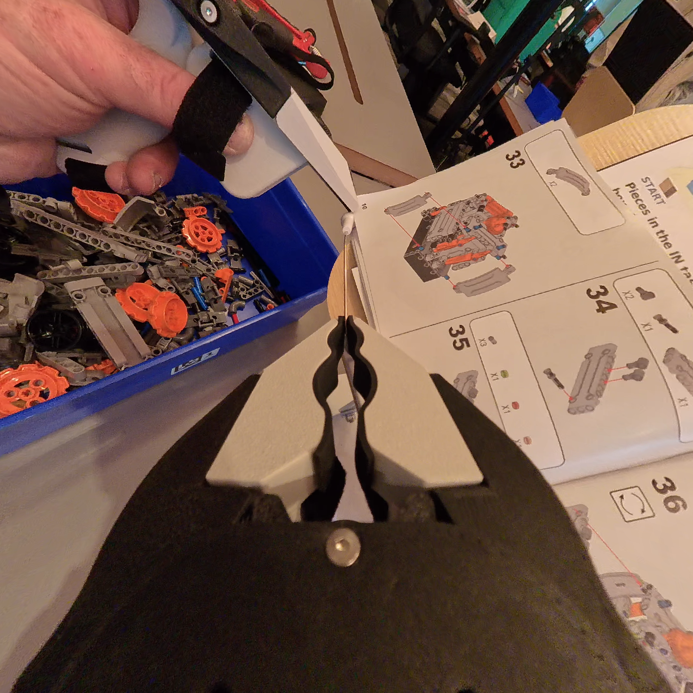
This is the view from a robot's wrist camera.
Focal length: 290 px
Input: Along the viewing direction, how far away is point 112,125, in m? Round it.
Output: 0.14
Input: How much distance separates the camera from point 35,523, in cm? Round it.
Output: 19
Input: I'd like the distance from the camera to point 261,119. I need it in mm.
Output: 143
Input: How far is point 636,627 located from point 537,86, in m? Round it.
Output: 2.63
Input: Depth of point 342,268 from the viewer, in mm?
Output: 179
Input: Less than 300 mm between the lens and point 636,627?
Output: yep
